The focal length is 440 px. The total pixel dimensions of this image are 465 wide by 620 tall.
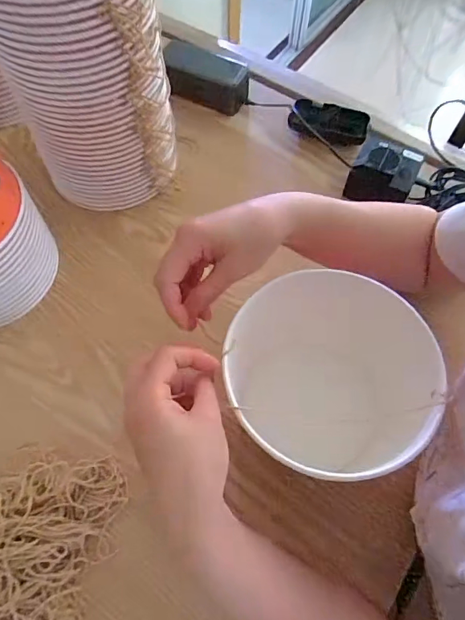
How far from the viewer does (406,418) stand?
41.4cm

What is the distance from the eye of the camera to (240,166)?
603 mm

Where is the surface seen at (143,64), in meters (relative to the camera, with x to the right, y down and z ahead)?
(-0.083, -0.231, 0.413)

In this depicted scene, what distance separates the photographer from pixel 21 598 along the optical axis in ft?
1.112

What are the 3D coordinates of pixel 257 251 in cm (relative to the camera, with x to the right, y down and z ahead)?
(1.9, -4.6, 34.4)

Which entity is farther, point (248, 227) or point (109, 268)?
point (109, 268)

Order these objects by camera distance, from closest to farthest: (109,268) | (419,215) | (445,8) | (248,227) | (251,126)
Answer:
(248,227) → (419,215) → (109,268) → (251,126) → (445,8)

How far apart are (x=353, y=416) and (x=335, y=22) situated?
218.0cm

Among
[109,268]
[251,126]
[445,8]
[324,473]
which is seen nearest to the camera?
[324,473]

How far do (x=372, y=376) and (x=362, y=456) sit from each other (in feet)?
0.245

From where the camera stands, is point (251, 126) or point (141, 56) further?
point (251, 126)

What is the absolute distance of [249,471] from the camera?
0.295 m

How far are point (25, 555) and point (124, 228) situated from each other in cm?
35.3

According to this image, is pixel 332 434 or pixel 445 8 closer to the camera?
pixel 332 434

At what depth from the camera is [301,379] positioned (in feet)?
1.362

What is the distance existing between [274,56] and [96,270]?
1.803m

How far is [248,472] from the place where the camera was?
295 mm

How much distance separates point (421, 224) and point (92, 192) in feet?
1.279

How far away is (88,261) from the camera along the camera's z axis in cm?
51.7

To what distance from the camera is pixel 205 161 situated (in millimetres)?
601

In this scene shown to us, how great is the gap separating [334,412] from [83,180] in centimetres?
41.2

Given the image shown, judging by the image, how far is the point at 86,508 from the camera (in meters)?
0.380

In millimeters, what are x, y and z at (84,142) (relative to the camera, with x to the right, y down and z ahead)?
(-174, -196, 515)
